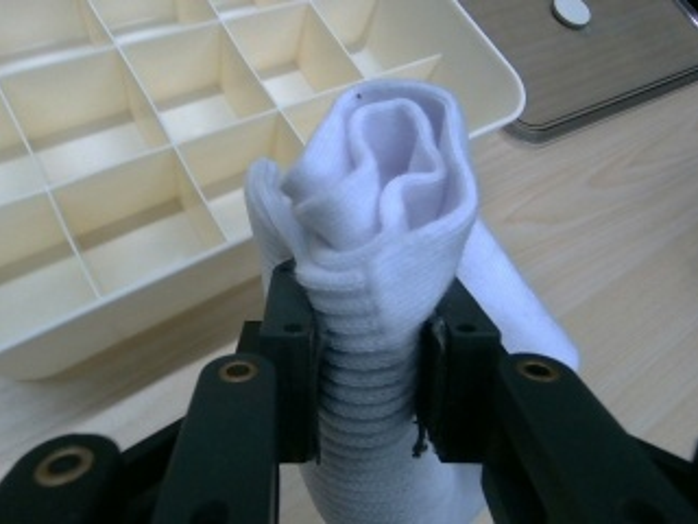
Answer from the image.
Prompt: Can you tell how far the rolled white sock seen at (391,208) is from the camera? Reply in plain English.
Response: 86 mm or so.

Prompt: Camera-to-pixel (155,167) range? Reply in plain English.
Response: I'd say 221 mm.

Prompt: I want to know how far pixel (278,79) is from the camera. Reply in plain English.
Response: The depth is 309 mm.

